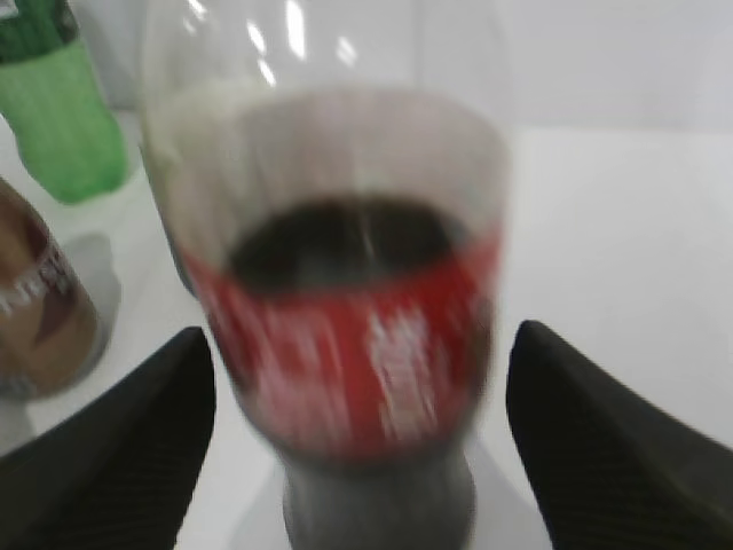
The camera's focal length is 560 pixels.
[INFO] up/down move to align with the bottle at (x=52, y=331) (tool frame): 44mm down
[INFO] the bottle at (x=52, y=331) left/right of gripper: left
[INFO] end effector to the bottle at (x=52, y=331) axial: 89mm
